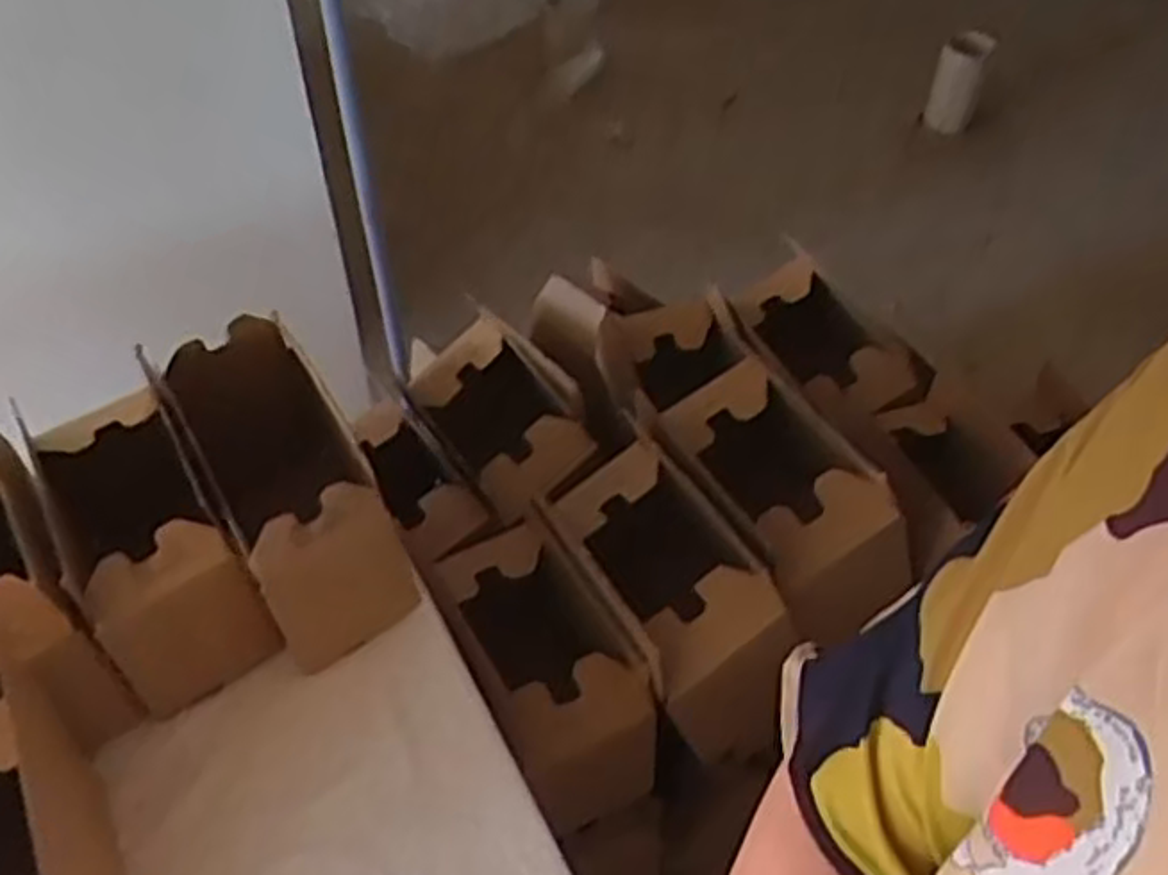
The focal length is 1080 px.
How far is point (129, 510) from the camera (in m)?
0.746
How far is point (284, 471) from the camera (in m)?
0.757
